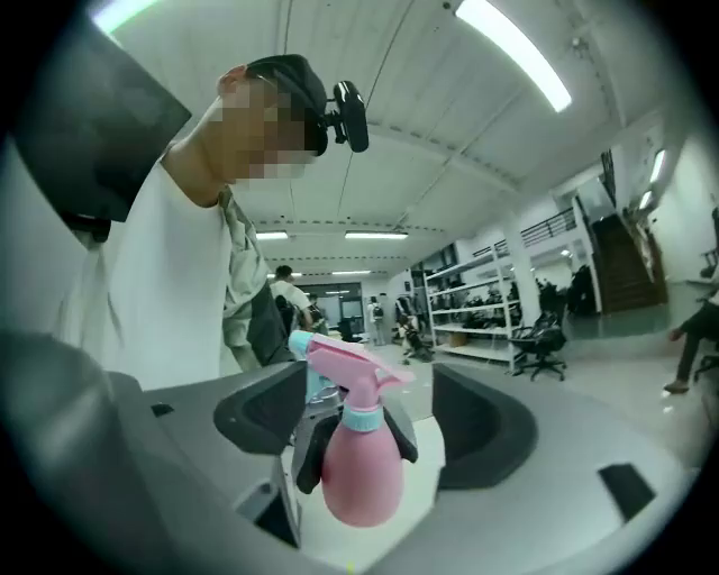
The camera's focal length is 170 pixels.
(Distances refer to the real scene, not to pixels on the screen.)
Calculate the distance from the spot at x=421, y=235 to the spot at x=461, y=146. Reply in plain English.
As the crow flies, the spot at x=421, y=235 to the spot at x=461, y=146 is 1.96 metres.

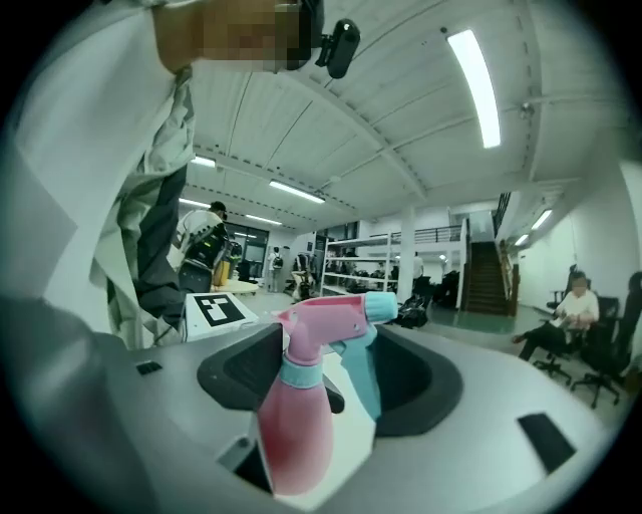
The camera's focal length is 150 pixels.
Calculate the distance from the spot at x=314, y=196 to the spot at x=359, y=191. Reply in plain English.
As the crow flies, the spot at x=314, y=196 to the spot at x=359, y=191 is 0.95 metres.

